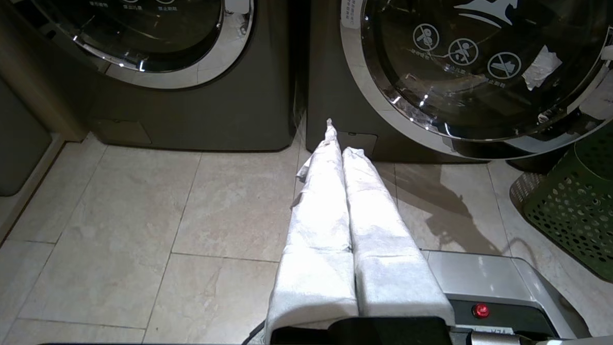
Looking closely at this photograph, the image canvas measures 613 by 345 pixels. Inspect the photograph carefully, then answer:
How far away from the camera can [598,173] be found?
1039 mm

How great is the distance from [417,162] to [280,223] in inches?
20.72

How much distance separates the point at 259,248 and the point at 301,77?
549mm

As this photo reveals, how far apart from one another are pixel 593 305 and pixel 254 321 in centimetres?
94.2

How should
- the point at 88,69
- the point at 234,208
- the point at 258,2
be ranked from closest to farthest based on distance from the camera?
the point at 258,2 < the point at 88,69 < the point at 234,208

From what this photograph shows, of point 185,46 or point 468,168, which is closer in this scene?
point 185,46

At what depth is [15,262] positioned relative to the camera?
98.5 centimetres

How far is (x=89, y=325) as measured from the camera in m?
0.894

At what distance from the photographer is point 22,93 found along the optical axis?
1018mm

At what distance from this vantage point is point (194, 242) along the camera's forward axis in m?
1.026

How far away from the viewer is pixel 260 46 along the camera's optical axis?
32.86 inches

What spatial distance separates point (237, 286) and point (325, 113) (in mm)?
565

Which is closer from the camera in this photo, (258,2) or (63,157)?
(258,2)

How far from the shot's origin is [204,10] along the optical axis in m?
0.745

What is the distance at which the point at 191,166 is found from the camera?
116.9 cm

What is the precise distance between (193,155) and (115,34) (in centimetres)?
47.5

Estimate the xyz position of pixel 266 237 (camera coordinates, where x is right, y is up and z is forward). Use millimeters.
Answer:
(-124, -198, 1033)

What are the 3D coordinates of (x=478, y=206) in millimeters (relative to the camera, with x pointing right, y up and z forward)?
(565, -110, 1099)

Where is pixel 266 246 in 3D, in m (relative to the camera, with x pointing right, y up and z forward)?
(-0.122, -0.224, 1.019)

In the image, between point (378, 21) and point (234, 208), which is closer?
point (378, 21)

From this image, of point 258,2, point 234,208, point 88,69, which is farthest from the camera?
point 234,208

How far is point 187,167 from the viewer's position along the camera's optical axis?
1167 millimetres

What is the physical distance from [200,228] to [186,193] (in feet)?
0.459
